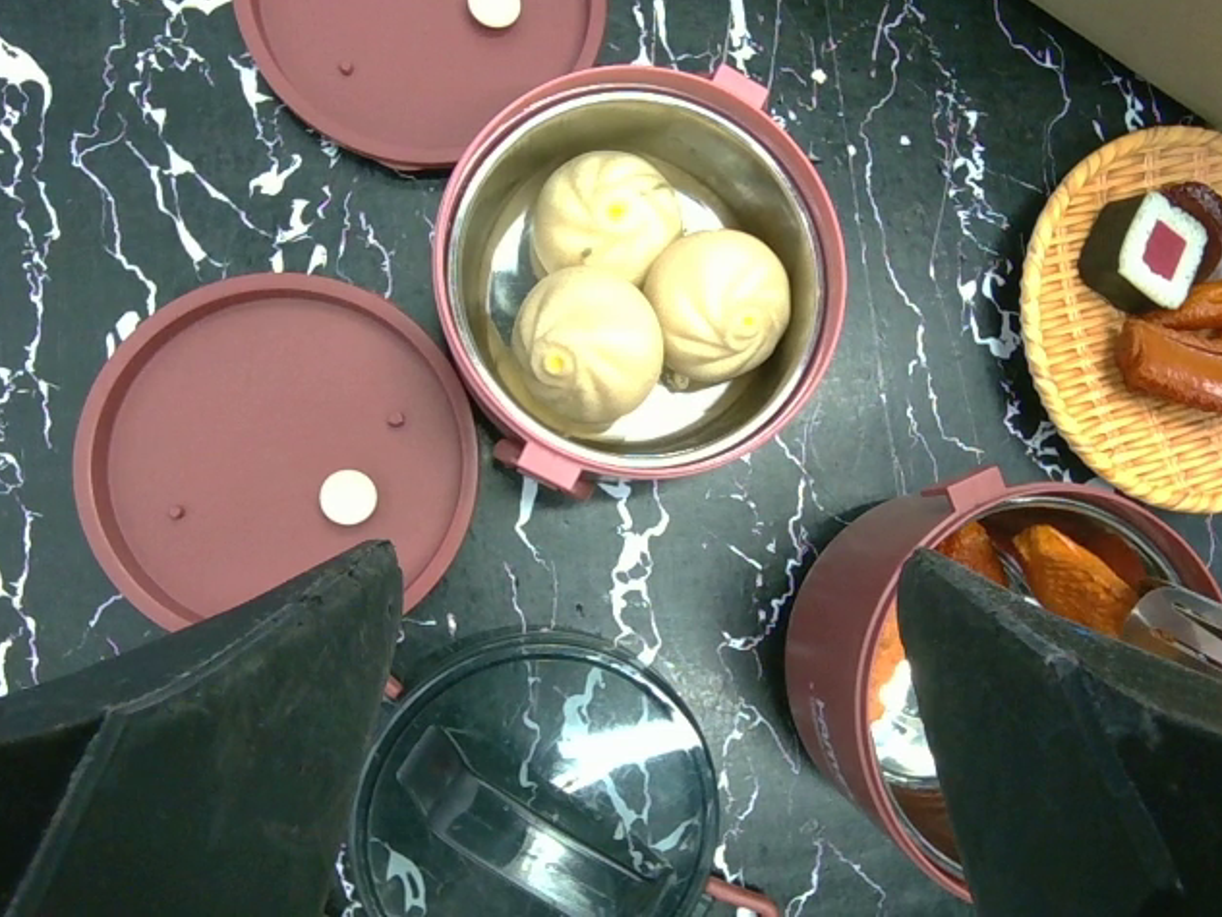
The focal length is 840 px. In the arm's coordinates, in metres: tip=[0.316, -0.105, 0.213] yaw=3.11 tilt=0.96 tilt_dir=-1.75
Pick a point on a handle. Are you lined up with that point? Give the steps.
Handle: pixel (540, 463)
Where the gripper would land if lowered vertically: (556, 536)
Offset right in the picture: about -0.011 m
Offset up in the picture: about 0.026 m
Picture right, in the arm's axes = (cos(yaw), sin(yaw)) = (cos(3.11), sin(3.11)) = (-1.000, 0.032)
Picture up, in the arm's axes = (-sin(yaw), cos(yaw)) = (-0.032, -1.000)
Move = offset right * picture right + offset up * picture up = -0.011 * (-1.000, 0.032) + 0.026 * (-0.032, -1.000) = (0.010, -0.026) m
Target = tip + move = (0.316, -0.105) + (0.010, -0.026) = (0.326, -0.131) m
Distance to move = sqrt(0.010^2 + (-0.026)^2) = 0.028 m
Lined up (within 0.02 m)? 0.028 >= 0.02, so no
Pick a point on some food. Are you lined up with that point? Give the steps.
Food: pixel (718, 279)
Where the gripper would land if lowered vertically: (556, 536)
Offset right in the picture: about 0.052 m
Offset up in the picture: about 0.094 m
Picture right, in the arm's axes = (cos(yaw), sin(yaw)) = (cos(3.11), sin(3.11)) = (-1.000, 0.032)
Picture up, in the arm's axes = (-sin(yaw), cos(yaw)) = (-0.032, -1.000)
Move = offset right * picture right + offset up * picture up = 0.052 * (-1.000, 0.032) + 0.094 * (-0.032, -1.000) = (-0.055, -0.092) m
Target = tip + move = (0.316, -0.105) + (-0.055, -0.092) = (0.261, -0.197) m
Distance to move = sqrt((-0.055)^2 + (-0.092)^2) = 0.107 m
Lined up (within 0.02 m)? 0.107 >= 0.02, so no
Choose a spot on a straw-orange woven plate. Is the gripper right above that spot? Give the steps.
Straw-orange woven plate: pixel (1195, 461)
Where the gripper would land if lowered vertically: (556, 536)
Offset right in the picture: about 0.291 m
Offset up in the picture: about 0.034 m
Picture right, in the arm's axes = (cos(yaw), sin(yaw)) = (cos(3.11), sin(3.11)) = (-1.000, 0.032)
Picture up, in the arm's axes = (-sin(yaw), cos(yaw)) = (-0.032, -1.000)
Move = offset right * picture right + offset up * picture up = 0.291 * (-1.000, 0.032) + 0.034 * (-0.032, -1.000) = (-0.292, -0.025) m
Target = tip + move = (0.316, -0.105) + (-0.292, -0.025) = (0.024, -0.130) m
Distance to move = sqrt((-0.292)^2 + (-0.025)^2) = 0.293 m
Lined up (within 0.02 m)? 0.293 >= 0.02, so no
